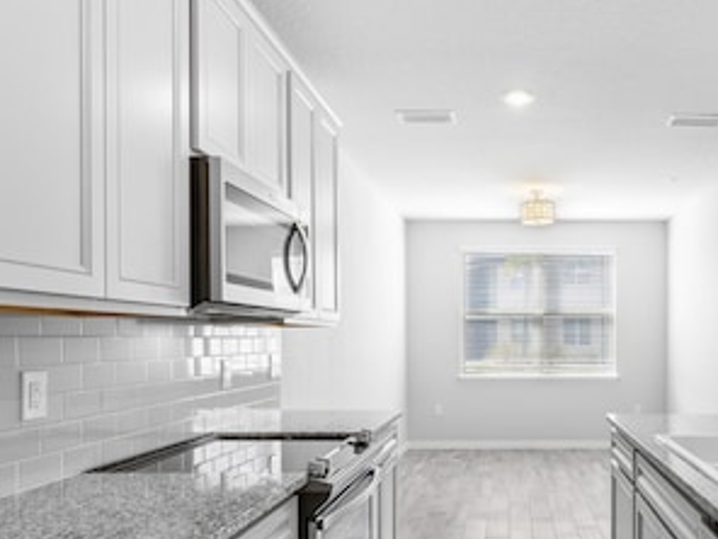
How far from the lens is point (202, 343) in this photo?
2.80 metres

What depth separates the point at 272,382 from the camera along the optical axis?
349 centimetres

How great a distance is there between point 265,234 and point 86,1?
0.93 metres

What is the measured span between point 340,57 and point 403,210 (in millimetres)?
3728

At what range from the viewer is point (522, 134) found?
4.29 m

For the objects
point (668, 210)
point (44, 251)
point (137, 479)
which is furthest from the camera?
point (668, 210)

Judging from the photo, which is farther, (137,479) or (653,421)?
(653,421)

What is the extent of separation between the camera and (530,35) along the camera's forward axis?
286cm

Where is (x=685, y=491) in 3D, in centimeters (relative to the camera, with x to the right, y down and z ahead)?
(78, 54, 145)

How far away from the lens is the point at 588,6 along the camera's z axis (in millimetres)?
2562

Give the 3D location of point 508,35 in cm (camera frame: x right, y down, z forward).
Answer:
(65, -99, 289)

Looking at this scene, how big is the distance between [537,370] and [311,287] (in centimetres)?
472

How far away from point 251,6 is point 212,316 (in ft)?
3.51

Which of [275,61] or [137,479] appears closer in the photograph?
[137,479]

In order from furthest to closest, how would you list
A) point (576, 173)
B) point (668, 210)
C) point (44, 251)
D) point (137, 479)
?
1. point (668, 210)
2. point (576, 173)
3. point (137, 479)
4. point (44, 251)

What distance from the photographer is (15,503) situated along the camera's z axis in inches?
66.3

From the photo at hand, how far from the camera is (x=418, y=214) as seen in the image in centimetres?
724

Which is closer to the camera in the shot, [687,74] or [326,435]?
[326,435]

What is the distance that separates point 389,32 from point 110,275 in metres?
1.80

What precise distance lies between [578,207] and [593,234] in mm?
801

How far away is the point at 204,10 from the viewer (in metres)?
2.17

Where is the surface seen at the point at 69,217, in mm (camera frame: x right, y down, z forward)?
(-550, -93, 1548)

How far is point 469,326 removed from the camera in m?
7.36
